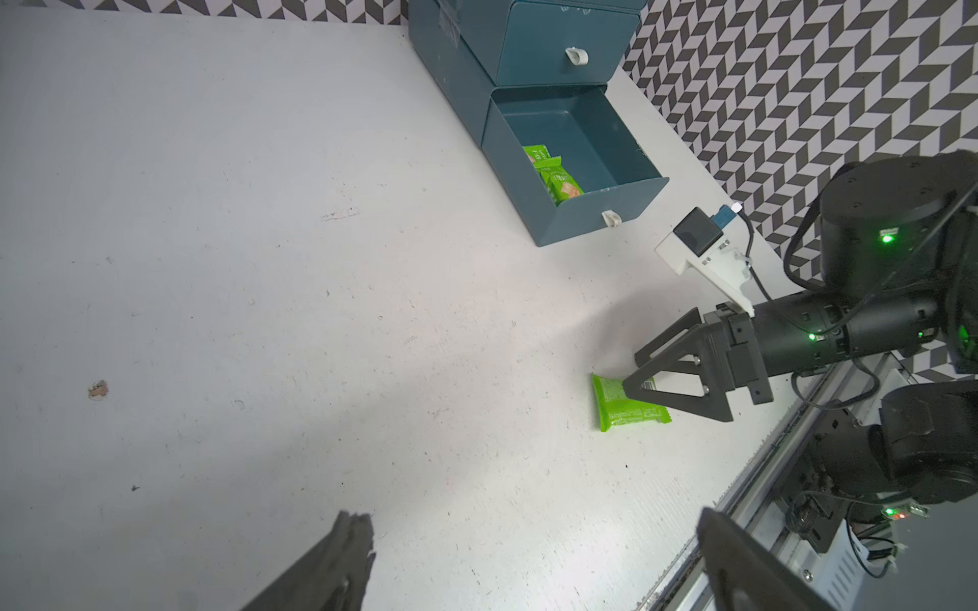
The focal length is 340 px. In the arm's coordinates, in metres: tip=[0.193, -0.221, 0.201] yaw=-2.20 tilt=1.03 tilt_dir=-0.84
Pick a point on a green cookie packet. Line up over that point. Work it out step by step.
Green cookie packet: at (562, 185)
Where the gripper would land: (432, 531)
Offset right in the picture ≈ 0.118 m
Offset up in the picture ≈ 0.360 m
Picture right, in the arm's axes = (cos(yaw), sin(yaw)) = (cos(-2.20), sin(-2.20)) = (-0.589, -0.808)
Picture up, in the arm's axes = (-sin(yaw), cos(yaw)) = (0.808, -0.589)
Move = offset right × picture right + offset up × picture up = 0.118 × (-0.589, -0.808) + 0.360 × (0.808, -0.589) = (0.221, -0.307) m
New position = tip + move = (0.193, -0.221) + (0.221, -0.307) = (0.414, -0.528) m
Distance to move = √(0.221² + (-0.307)²) = 0.378 m
Already lined up (within 0.02 m)? 0.378 ≥ 0.02, so no
